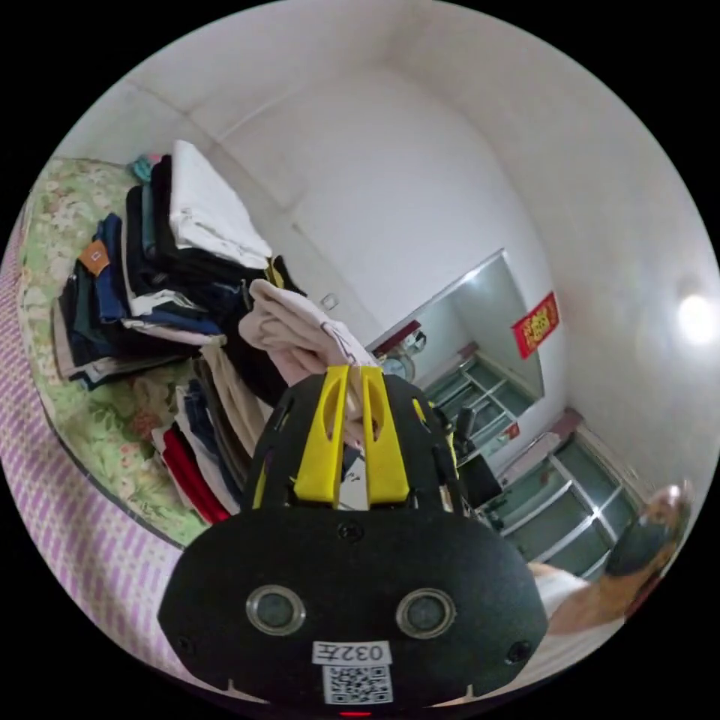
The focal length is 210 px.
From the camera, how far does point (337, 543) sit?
0.042m
